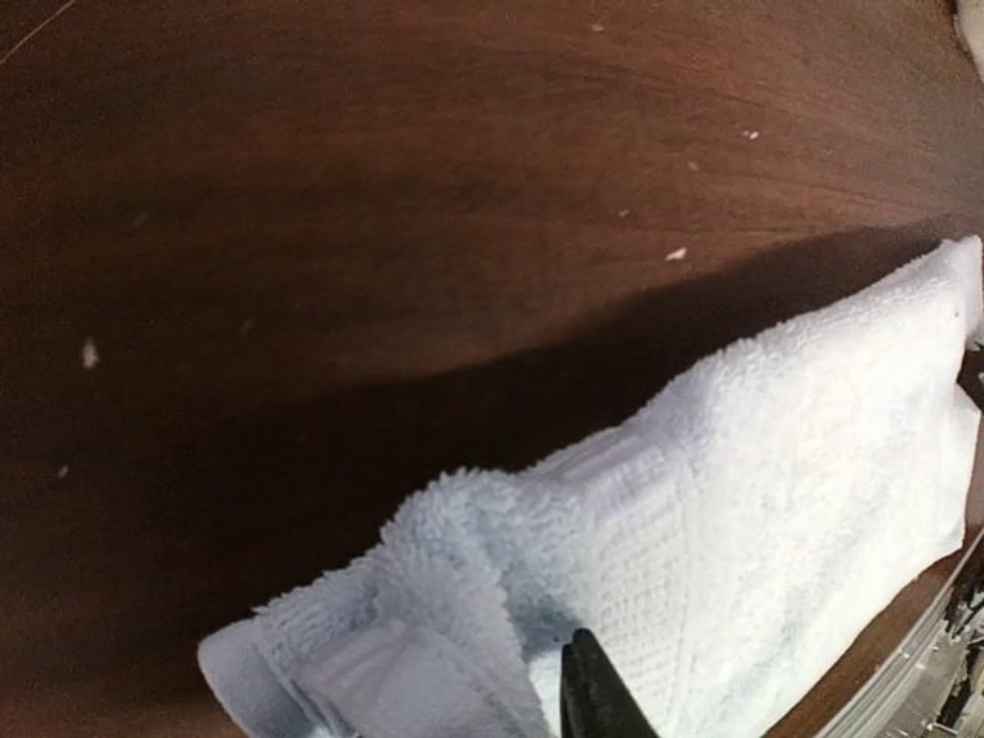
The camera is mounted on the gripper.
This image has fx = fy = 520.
gripper translation to the towel at (726,534)	53 millimetres right, 6 millimetres up, 27 millimetres forward.
